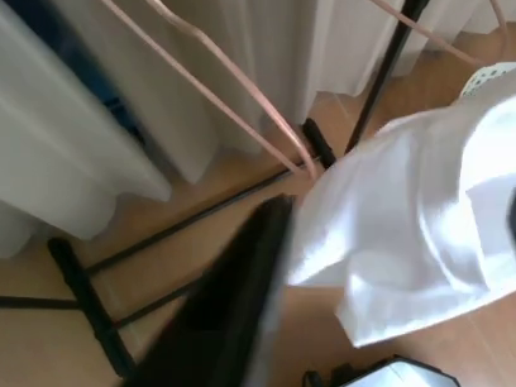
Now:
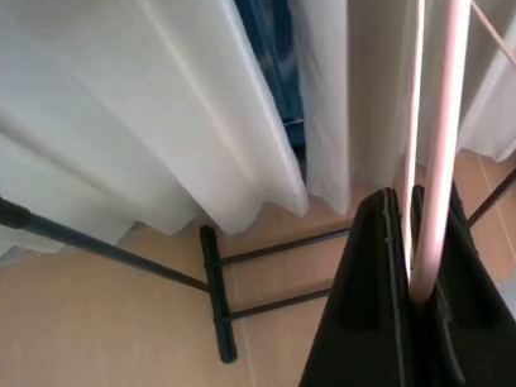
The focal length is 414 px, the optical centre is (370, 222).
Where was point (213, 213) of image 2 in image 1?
[56, 221]
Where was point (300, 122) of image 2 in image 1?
[123, 99]
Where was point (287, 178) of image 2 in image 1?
[133, 165]
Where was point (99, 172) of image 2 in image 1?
out of view
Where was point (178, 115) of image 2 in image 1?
out of view
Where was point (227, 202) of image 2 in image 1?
[70, 207]
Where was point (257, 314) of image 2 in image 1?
[145, 315]
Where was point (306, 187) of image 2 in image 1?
[159, 169]
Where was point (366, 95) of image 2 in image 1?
[191, 53]
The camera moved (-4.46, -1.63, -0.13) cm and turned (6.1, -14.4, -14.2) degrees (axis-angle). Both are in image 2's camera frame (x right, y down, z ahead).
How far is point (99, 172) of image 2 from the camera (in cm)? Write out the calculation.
Match in image 1: out of view, so can't triangulate
Depth by eye ~ 81.9 cm
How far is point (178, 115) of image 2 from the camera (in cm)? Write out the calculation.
Match in image 1: out of view, so can't triangulate
Depth by eye ~ 71.1 cm
